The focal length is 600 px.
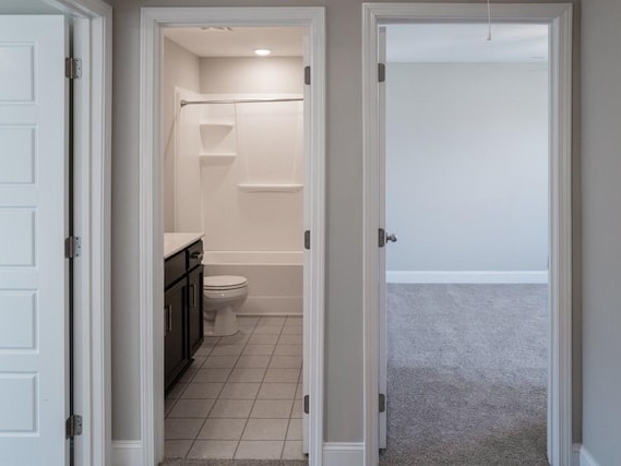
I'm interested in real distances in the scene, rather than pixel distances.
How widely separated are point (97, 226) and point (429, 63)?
16.9 feet

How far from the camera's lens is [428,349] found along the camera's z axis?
434 cm

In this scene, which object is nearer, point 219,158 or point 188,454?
point 188,454

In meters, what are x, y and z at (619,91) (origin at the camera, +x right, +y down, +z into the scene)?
(1.11, -0.51, 2.15)

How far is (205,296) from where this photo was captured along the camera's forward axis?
4.65 meters

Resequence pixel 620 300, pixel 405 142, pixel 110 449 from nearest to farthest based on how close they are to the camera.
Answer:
pixel 620 300
pixel 110 449
pixel 405 142

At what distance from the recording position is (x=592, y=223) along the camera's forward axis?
2397mm

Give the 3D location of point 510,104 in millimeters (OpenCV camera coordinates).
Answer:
(2240, -1444, 6724)

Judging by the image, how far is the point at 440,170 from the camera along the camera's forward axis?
682cm

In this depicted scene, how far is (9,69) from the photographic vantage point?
235cm

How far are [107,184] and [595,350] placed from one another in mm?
2081

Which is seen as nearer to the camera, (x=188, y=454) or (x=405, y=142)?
(x=188, y=454)

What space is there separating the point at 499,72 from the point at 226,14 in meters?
4.96

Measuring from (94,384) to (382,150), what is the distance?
5.08 feet

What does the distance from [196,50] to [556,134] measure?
3.69 meters

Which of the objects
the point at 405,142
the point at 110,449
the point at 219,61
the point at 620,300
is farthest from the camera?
the point at 405,142

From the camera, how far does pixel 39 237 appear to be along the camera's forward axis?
2364 millimetres

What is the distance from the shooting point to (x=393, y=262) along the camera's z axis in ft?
22.8

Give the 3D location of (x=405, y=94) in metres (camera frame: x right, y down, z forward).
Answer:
(1.07, -1.57, 6.77)

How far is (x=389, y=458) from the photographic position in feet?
8.79

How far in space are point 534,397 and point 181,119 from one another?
3605mm

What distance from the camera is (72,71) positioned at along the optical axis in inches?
94.1
